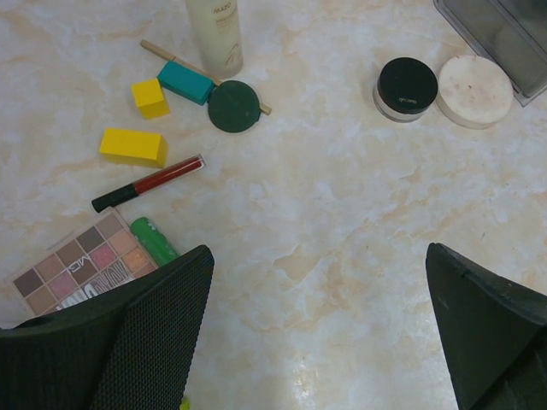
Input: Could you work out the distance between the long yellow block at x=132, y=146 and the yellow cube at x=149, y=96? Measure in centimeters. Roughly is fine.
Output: The Euclidean distance from the long yellow block at x=132, y=146 to the yellow cube at x=149, y=96 measures 5 centimeters.
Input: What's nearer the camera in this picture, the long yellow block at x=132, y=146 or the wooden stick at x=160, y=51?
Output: Between the long yellow block at x=132, y=146 and the wooden stick at x=160, y=51, the lens is nearest to the long yellow block.
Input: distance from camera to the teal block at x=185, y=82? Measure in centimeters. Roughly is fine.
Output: Along the camera's viewing axis, the teal block at x=185, y=82 is 36 centimeters out.
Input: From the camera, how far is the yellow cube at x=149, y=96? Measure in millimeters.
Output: In this image, the depth of the yellow cube at x=149, y=96 is roughly 343 millimeters.
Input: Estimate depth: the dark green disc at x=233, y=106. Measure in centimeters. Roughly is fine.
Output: The camera is separated from the dark green disc at x=233, y=106 by 37 centimeters.
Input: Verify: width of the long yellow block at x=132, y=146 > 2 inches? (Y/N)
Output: N
